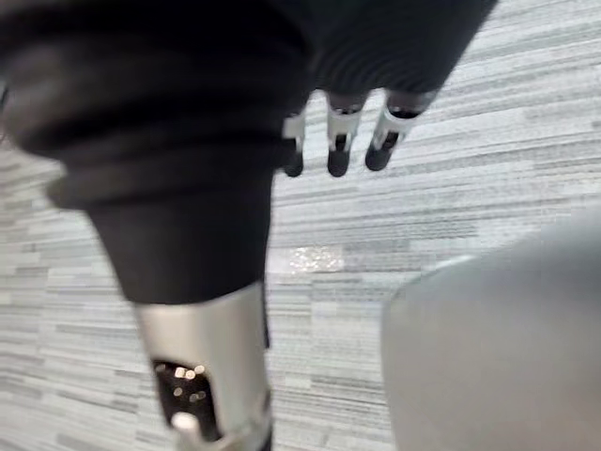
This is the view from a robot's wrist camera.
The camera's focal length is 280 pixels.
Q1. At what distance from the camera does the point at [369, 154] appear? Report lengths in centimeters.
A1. About 17.0 centimeters

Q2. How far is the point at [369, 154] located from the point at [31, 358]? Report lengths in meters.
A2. About 1.130 meters

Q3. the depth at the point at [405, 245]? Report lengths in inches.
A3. About 20.3 inches

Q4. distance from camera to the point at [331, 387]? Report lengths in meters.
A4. About 0.518 meters

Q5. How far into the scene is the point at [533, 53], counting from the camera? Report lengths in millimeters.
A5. About 495 millimeters

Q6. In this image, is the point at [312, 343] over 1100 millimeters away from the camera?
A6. Nope

